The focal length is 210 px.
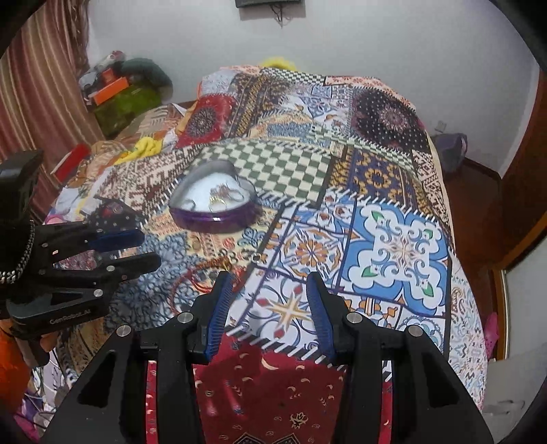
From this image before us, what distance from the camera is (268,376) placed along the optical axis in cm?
11.7

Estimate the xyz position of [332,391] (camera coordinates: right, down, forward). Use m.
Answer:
(0.046, 0.114, 0.107)

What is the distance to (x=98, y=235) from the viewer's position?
0.150 metres

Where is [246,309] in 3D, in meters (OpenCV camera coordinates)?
(-0.017, 0.071, 0.169)

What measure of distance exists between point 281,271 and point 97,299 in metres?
0.158

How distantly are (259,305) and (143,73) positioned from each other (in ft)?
5.946

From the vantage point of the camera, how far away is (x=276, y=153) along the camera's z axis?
0.308 metres

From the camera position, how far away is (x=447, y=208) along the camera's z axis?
0.336m

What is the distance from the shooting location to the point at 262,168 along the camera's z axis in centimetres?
29.6

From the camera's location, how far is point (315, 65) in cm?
104.7

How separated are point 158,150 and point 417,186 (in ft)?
2.367

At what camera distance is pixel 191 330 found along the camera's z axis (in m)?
0.072

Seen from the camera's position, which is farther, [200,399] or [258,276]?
[258,276]

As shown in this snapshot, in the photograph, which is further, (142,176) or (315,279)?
(142,176)

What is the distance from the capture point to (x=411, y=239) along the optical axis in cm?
20.4

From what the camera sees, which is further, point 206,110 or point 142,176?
point 206,110

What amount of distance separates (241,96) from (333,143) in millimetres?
399
